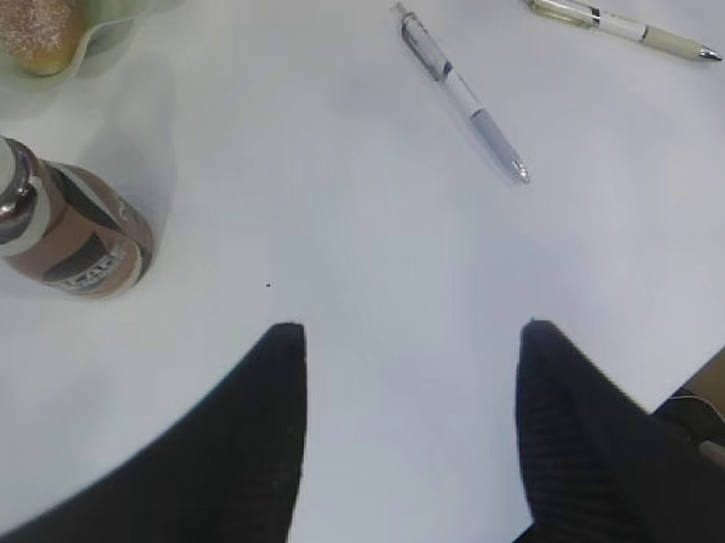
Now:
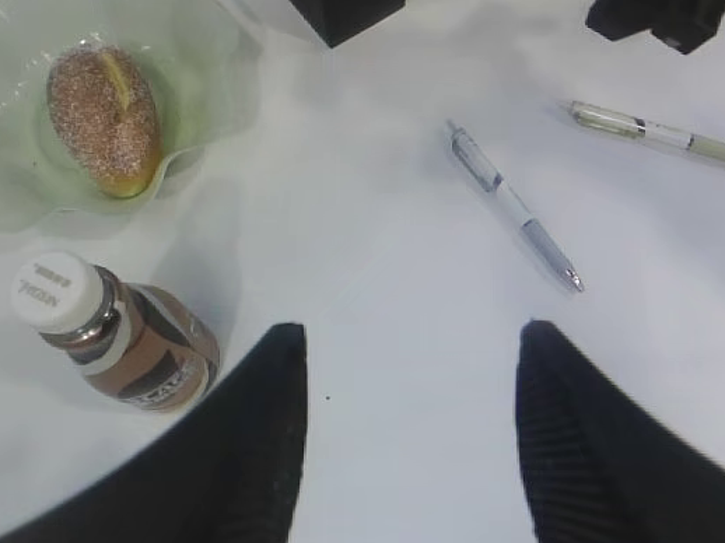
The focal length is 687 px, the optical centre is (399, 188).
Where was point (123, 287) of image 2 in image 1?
[40, 163]
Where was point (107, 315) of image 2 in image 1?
[21, 191]
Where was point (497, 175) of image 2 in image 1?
[447, 63]
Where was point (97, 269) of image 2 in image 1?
[8, 141]
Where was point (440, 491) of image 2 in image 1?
[379, 373]
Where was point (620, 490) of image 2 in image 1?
on the gripper
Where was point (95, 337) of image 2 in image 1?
[10, 214]
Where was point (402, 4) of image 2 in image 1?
out of view
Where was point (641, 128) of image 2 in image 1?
[596, 17]
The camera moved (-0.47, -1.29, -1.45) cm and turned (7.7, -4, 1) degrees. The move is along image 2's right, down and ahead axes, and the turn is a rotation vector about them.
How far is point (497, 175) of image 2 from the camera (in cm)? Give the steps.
Same point in image 1: (447, 63)
Lens distortion: small
With the camera's turn undone = (447, 63) rotated by (-7.7, 4, -1) degrees = (493, 155)
Parallax in y = 155 − 175 = -20 px
Pixels from centre = 155 − 188 = -33 px
Depth = (focal length × move down − pixels from centre × move ahead) ÷ parallax = (687 × (-1.29) − (-33) × (-1.45)) ÷ (-20) = (-886.23 − 47.85) ÷ (-20) = -934.08 ÷ (-20) = 46.7 cm
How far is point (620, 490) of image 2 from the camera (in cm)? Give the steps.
Same point in image 1: it moves with the camera, so can't triangulate
Depth ≈ 7.1 cm
